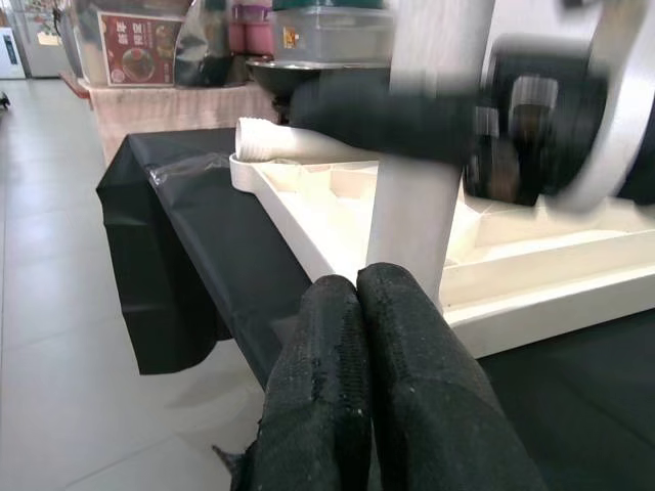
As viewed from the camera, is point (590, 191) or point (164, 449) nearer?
point (590, 191)

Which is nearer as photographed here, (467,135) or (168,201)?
(467,135)

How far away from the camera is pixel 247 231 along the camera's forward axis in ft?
1.309

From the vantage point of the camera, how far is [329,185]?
0.424 meters

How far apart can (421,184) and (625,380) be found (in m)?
0.188

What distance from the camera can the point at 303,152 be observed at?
0.461 meters

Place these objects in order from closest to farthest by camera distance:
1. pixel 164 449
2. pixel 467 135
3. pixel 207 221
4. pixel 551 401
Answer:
pixel 467 135
pixel 551 401
pixel 207 221
pixel 164 449

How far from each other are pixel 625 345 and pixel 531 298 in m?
0.083

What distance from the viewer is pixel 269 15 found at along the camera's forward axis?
3.719 feet

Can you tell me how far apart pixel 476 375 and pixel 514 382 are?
0.196 m

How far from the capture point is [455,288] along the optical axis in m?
0.235

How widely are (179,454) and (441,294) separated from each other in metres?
0.816

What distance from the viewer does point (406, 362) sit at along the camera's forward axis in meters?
0.063

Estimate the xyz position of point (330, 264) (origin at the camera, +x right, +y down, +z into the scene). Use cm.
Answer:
(-0.4, 1.4, 27.0)

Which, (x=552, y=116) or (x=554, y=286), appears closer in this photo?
(x=552, y=116)

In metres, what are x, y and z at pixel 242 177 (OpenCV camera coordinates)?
(-0.106, -0.075, 0.468)

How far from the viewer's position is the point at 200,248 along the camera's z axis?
0.373m

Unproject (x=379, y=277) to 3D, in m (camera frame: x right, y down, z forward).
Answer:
(0.009, 0.007, 0.087)

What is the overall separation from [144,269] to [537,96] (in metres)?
0.743

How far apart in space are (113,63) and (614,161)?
3.944ft

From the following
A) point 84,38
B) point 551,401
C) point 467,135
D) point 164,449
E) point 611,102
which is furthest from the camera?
point 84,38

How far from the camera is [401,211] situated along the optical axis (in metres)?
0.179

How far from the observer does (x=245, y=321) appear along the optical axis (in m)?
0.288
